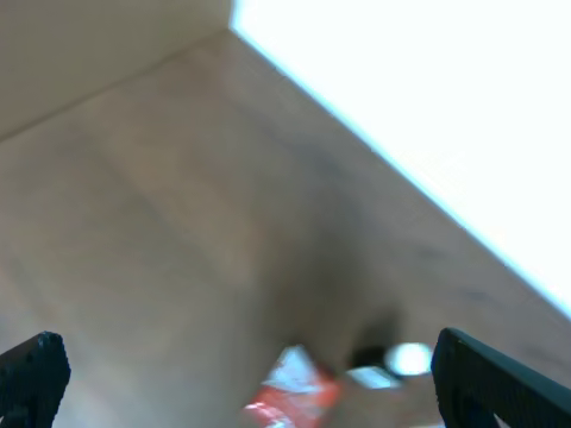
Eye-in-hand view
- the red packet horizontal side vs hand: Right
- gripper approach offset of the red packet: 22.4 cm
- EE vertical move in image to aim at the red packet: Down
